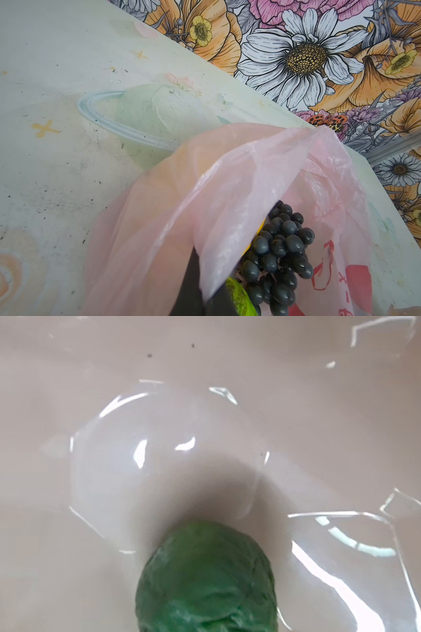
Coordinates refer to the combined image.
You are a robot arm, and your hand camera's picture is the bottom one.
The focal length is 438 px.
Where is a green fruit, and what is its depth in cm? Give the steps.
Location: (205, 624)
Endpoints: (139, 627), (277, 622)
Apparent size = sqrt((277 - 139)^2 + (627 - 622)^2) = 138 px
Actual size ≈ 4.7 cm
Depth = focal length * actual size / apparent size = 438 * 4.7 / 138 = 14.9 cm
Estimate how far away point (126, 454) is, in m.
0.167
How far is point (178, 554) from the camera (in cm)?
15.2
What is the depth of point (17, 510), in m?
0.168
